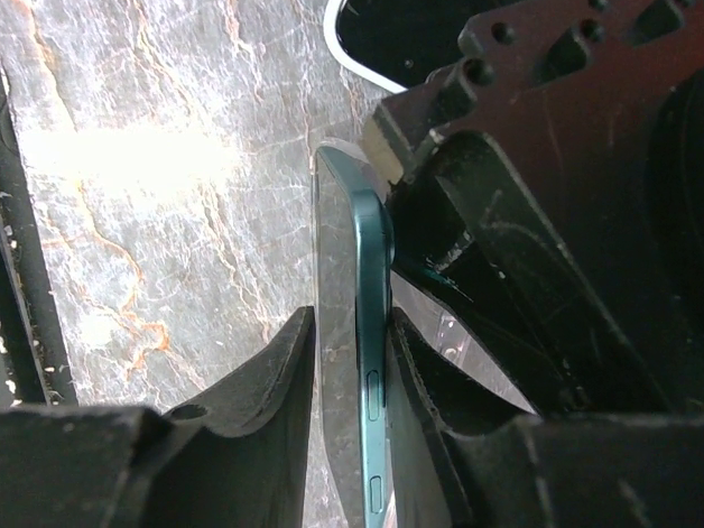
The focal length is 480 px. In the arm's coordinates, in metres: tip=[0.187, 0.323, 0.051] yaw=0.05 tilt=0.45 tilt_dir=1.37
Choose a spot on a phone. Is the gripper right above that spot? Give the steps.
Phone: at (353, 228)
Spot straight below the gripper: (346, 317)
Gap right in the image ~ 0.001 m
Gap up in the image ~ 0.037 m
Image right, in the arm's axes = (cos(yaw), sin(yaw)) = (cos(0.05), sin(0.05)) = (0.999, 0.050)
Image up, in the arm's axes = (-sin(yaw), cos(yaw)) = (-0.050, 0.999)
Move = gap right * image right + gap up * image up = 0.001 * (0.999, 0.050) + 0.037 * (-0.050, 0.999) = (-0.001, 0.037) m
Goal = tip + move = (0.187, 0.323) + (-0.001, 0.037) = (0.186, 0.360) m
Length of the move = sqrt((-0.001)**2 + 0.037**2) = 0.037 m
Lined up (within 0.02 m)? 0.037 >= 0.02, so no
